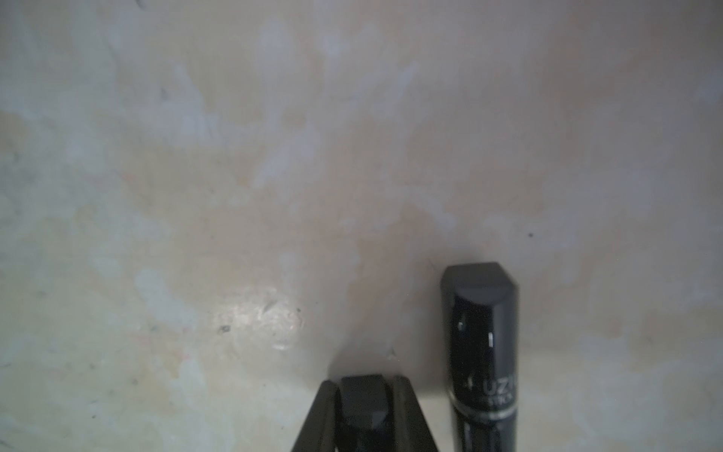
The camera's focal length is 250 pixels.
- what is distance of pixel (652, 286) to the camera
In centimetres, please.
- It's about 7.9 cm away.
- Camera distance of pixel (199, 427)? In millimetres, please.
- 101 mm, roughly.
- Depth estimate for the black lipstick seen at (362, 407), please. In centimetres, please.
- About 8.0 cm.
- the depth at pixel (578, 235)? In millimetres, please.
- The camera is 75 mm from pixel (578, 235).
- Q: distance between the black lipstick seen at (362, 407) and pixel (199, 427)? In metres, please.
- About 0.071 m, straight-line.
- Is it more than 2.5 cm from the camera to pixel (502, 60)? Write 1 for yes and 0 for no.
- 1
